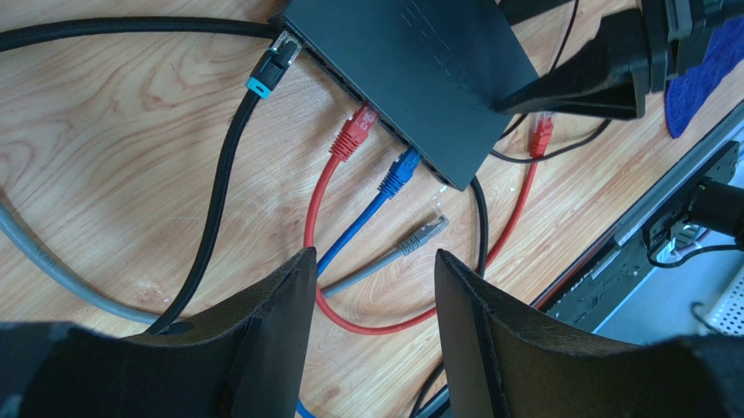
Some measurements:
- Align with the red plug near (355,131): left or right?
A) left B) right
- A
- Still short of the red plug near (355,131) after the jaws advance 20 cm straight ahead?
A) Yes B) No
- B
